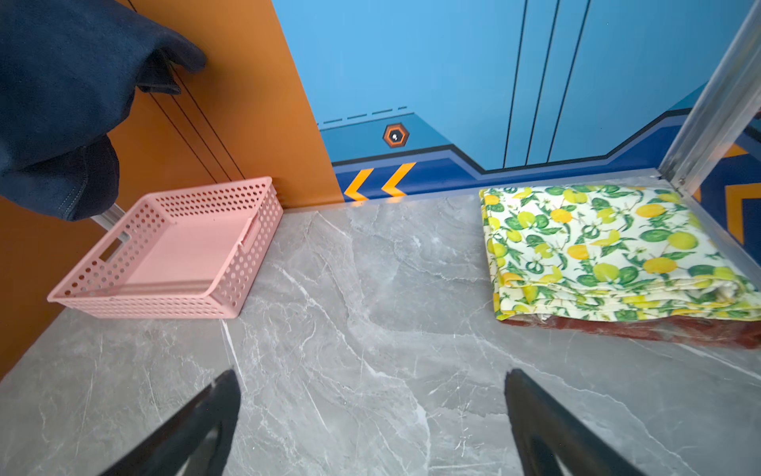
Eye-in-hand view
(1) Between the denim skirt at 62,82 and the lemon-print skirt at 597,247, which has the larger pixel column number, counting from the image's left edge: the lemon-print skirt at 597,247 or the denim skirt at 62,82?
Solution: the lemon-print skirt
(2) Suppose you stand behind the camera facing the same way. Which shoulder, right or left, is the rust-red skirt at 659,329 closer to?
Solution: right
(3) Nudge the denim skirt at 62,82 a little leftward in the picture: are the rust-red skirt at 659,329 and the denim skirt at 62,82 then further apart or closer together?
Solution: further apart
